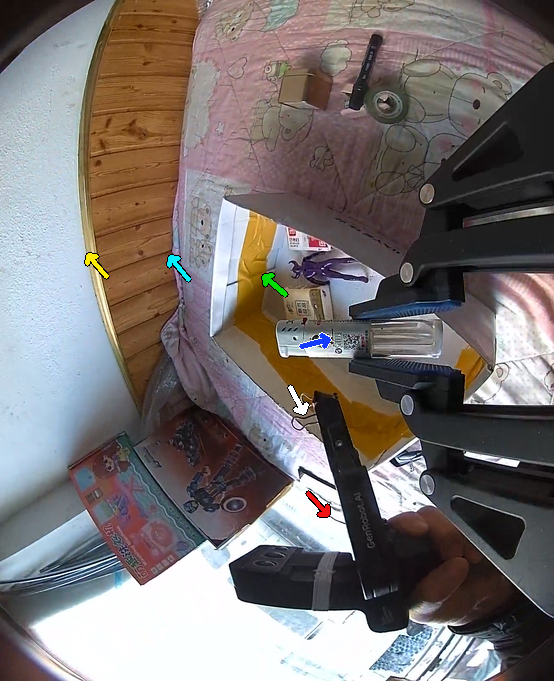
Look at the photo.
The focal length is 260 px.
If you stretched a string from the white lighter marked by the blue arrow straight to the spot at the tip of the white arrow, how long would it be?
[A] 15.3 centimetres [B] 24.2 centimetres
[B]
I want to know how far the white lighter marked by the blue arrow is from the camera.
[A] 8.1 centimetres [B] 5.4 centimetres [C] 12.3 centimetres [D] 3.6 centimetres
[C]
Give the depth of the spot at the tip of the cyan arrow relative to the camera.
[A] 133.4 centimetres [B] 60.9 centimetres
[B]
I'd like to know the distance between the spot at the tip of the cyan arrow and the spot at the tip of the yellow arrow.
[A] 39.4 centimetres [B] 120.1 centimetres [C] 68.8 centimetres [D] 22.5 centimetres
[D]
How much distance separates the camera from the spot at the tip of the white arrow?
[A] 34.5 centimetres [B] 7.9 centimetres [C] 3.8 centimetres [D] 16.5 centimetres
[A]
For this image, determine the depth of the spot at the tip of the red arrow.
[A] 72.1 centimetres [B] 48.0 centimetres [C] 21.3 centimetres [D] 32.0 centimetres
[A]
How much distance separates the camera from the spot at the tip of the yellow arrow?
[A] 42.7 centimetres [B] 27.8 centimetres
[A]
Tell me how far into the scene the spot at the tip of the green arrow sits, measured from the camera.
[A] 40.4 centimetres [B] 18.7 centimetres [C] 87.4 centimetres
[A]
